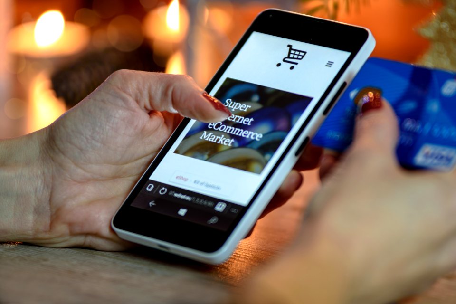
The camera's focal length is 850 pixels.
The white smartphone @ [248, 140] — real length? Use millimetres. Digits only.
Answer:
136
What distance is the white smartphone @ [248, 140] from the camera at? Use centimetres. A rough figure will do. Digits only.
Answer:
40
